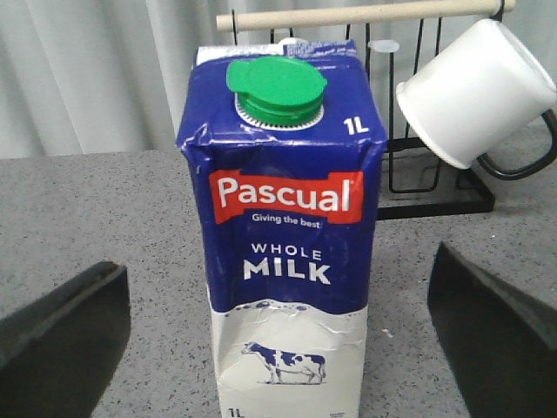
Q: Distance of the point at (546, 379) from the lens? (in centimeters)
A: around 6.4cm
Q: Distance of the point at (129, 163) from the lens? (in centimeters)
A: around 52.5cm
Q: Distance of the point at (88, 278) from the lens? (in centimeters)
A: around 8.3cm
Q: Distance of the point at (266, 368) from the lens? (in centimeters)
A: around 20.3cm
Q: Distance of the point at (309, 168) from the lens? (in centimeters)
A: around 14.3cm
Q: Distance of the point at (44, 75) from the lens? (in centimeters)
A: around 48.7cm
